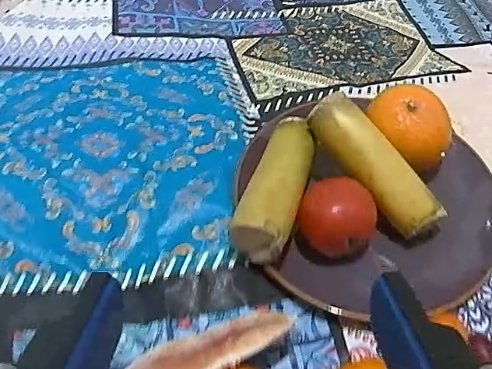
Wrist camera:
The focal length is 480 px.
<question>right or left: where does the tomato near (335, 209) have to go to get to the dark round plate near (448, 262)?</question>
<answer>Right.</answer>
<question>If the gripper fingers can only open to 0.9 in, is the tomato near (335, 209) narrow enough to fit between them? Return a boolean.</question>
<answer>False</answer>
